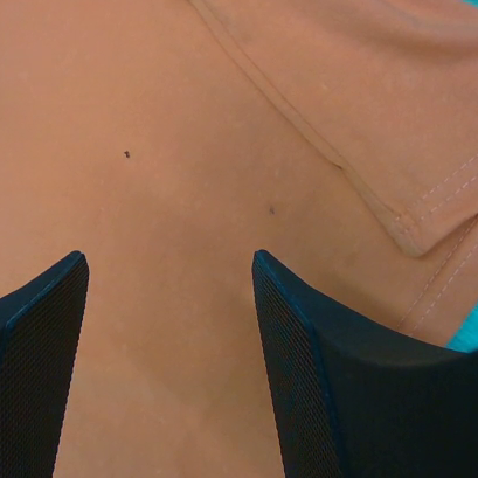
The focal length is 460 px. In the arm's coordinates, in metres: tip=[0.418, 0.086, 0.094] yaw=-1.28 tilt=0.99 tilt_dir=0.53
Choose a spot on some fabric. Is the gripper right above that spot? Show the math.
Fabric: pixel (113, 102)
Spot straight below the gripper: (227, 253)
Offset right in the picture ≈ -0.059 m
Offset up in the picture ≈ 0.079 m
Picture right, in the arm's axes = (cos(yaw), sin(yaw)) = (cos(-1.28), sin(-1.28)) = (0.287, -0.958)
Picture up, in the arm's axes = (-sin(yaw), cos(yaw)) = (0.958, 0.287)
Move = offset right × picture right + offset up × picture up = -0.059 × (0.287, -0.958) + 0.079 × (0.958, 0.287) = (0.059, 0.079) m
Target = tip + move = (0.418, 0.086) + (0.059, 0.079) = (0.477, 0.165) m
Distance to move = √(0.059² + 0.079²) = 0.099 m
Lined up (within 0.02 m)? 0.099 ≥ 0.02, so no
